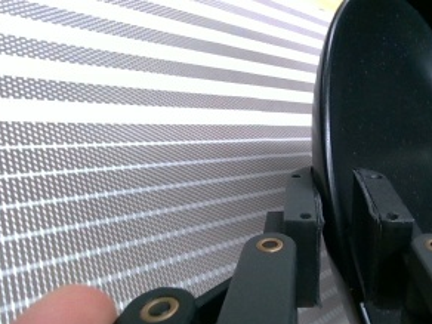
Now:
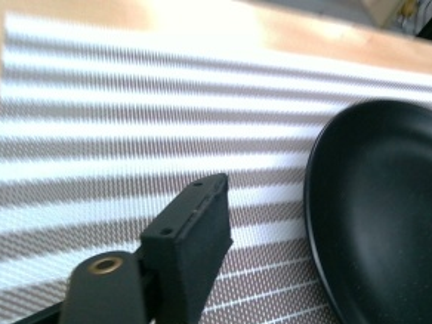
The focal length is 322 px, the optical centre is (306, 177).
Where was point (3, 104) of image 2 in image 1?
out of view
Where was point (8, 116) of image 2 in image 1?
out of view
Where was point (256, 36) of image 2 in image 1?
out of view
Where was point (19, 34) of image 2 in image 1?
out of view
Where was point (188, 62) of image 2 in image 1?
out of view
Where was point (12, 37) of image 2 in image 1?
out of view
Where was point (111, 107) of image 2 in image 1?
out of view
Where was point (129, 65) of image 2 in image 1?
out of view
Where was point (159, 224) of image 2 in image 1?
on the gripper
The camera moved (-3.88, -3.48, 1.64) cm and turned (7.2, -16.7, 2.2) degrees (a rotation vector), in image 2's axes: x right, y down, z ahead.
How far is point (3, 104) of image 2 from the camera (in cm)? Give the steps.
In image 1: out of view, so can't triangulate
Depth ≈ 14.4 cm
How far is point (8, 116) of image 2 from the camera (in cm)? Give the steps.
In image 1: out of view, so can't triangulate
Depth ≈ 14.2 cm
